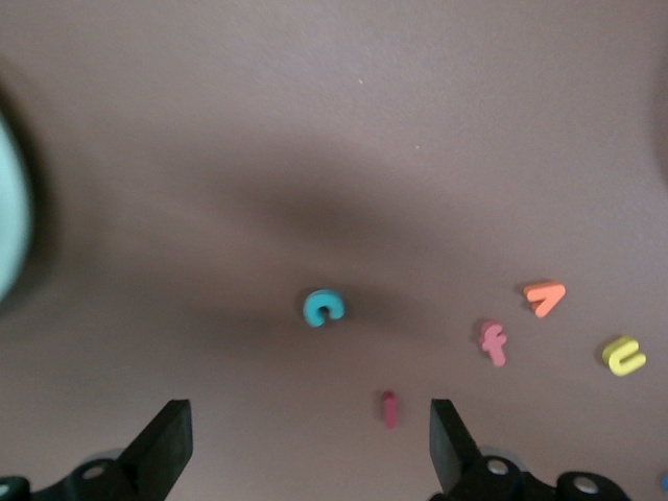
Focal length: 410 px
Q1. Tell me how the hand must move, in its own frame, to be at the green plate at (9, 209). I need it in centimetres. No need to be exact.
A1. left by 18, up by 8, forward by 7

